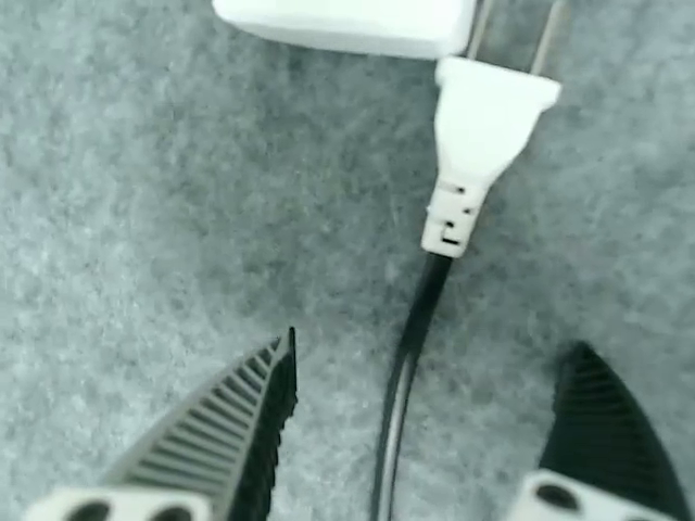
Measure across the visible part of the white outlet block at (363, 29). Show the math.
Physical size ≈ 4.8 cm
Endpoints: (240, 29), (470, 29)
Size in the image = 470 − 240 = 230 px
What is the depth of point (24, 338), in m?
0.146
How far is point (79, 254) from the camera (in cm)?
13.6
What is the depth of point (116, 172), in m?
0.129
